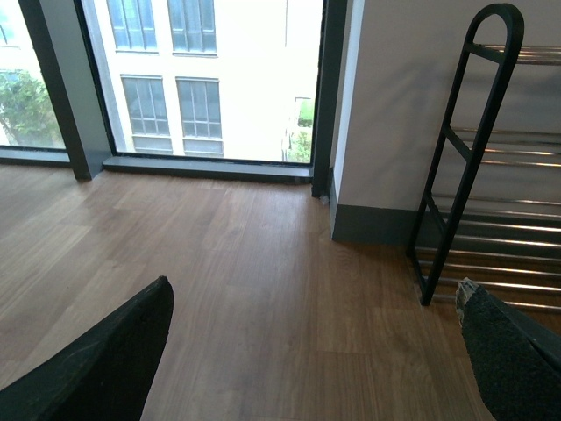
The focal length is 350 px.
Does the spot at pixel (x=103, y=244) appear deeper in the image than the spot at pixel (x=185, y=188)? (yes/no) No
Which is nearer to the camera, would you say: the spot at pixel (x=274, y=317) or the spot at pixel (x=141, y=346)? The spot at pixel (x=141, y=346)
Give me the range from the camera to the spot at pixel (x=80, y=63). 123.0 cm
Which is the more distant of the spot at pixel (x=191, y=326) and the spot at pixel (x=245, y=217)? The spot at pixel (x=245, y=217)
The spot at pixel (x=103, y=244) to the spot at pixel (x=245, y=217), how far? 39.8 cm
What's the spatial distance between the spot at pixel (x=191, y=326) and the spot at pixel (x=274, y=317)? 17.2 cm
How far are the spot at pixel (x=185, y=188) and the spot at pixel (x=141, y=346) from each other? 119.1 cm
